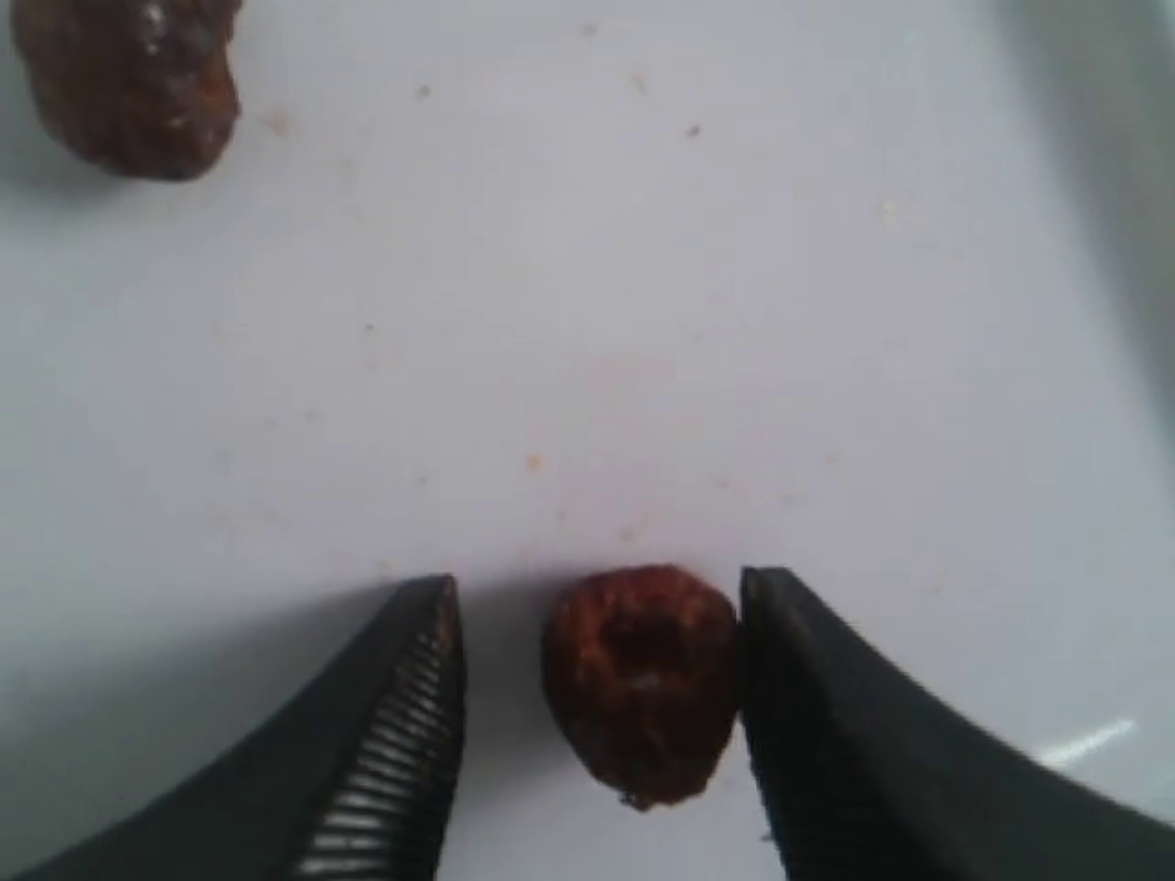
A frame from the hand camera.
What distance separates the wrinkled reddish-brown date seen at (643, 643) from the camera, in cm? No need to be exact.
11 cm

Before I pick it up, is the wrinkled reddish-brown date seen at (643, 643) wider than 0.94 cm? Reply YES or NO.
YES

Give me the range from the camera to the white tray seen at (537, 292). I need it in cm. No need to be exact.
11 cm

